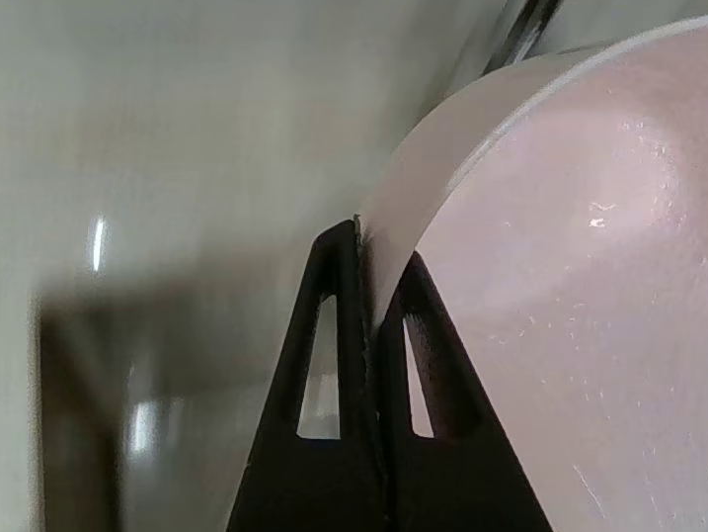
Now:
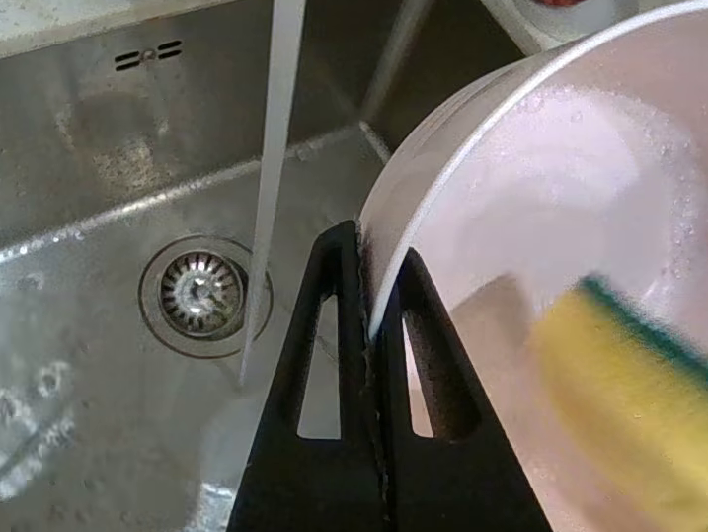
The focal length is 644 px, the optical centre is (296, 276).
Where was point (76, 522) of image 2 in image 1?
out of view
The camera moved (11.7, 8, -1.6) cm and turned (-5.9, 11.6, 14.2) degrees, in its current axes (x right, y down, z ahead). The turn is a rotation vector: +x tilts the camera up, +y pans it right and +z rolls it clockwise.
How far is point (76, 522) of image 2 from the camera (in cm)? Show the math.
Same point in image 1: out of view, so can't triangulate
Depth ≈ 48.5 cm
